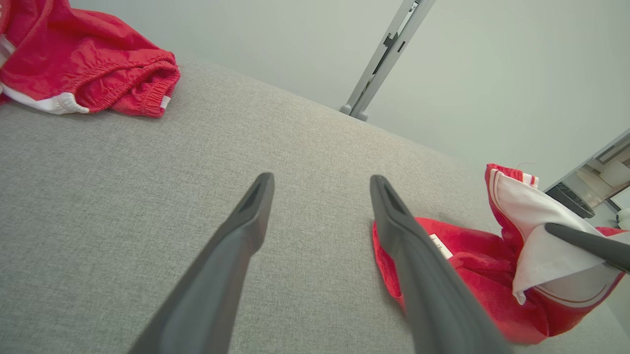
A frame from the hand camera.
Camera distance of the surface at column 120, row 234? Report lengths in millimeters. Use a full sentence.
The surface at column 120, row 234 has a depth from the camera of 184 mm.
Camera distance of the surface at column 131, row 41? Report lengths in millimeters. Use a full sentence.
The surface at column 131, row 41 has a depth from the camera of 301 mm.
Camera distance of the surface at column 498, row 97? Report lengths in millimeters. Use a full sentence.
The surface at column 498, row 97 has a depth from the camera of 848 mm.
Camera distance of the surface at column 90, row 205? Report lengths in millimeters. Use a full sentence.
The surface at column 90, row 205 has a depth from the camera of 188 mm.
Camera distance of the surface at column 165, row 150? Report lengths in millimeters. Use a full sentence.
The surface at column 165, row 150 has a depth from the camera of 248 mm.
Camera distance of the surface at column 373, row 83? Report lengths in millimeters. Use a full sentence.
The surface at column 373, row 83 has a depth from the camera of 834 mm.
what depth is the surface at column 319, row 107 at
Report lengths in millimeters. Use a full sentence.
The distance from the camera to the surface at column 319, row 107 comes out to 482 mm.
